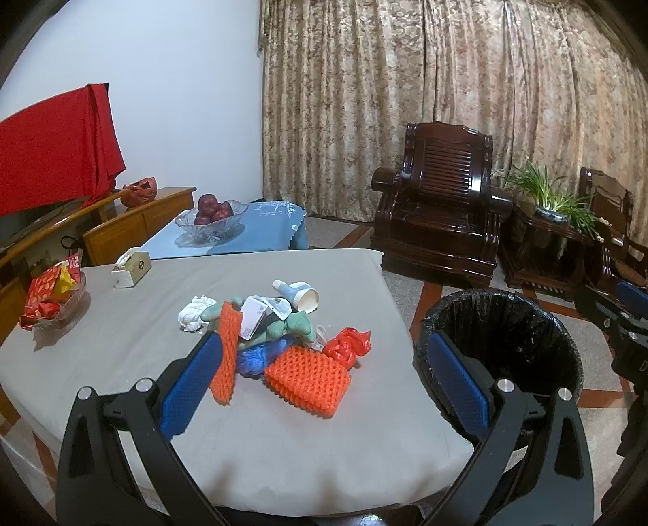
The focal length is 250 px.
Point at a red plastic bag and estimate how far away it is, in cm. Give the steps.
Location: (352, 344)
Edge pixels: (338, 333), (359, 356)
Size in pixels = √((359 - 338)² + (356 - 333)²) = 31 px
Physical size ≈ 4.7 cm
Depth = focal length · physical size / size in pixels = 250 · 4.7 / 31 = 37.9 cm
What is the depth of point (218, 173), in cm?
204.3
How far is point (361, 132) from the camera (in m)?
2.024
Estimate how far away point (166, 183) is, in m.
1.565
